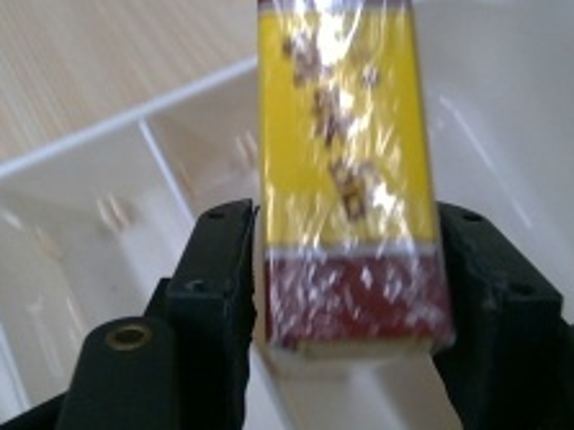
Q: How much distance separates the camera from the small box at [348, 140]?
A: 8.8 centimeters.
Q: Depth-wise, the spot at pixel [312, 384] or the spot at pixel [369, 148]: which comes first?
A: The spot at pixel [369, 148].
Q: Taking 30 centimeters as the threshold, is the spot at pixel [510, 70] beyond it from the camera?
A: Nope.
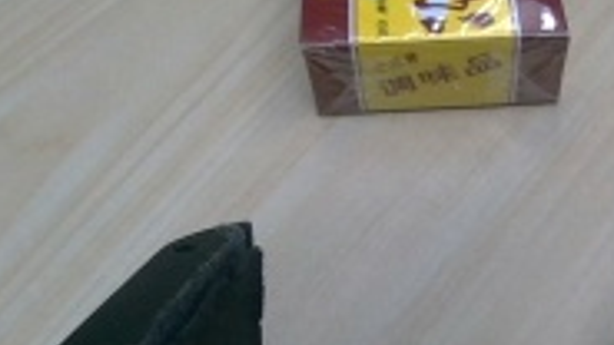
Q: How much distance separates the camera from the spot at pixel [214, 316]?
A: 8.3 centimeters.
Q: Depth-wise, the spot at pixel [549, 200] or the spot at pixel [141, 167]: which comes first?
A: The spot at pixel [549, 200].
Q: Taking 10 centimeters as the threshold, is the spot at pixel [426, 273] beyond it from the camera?
A: Yep.
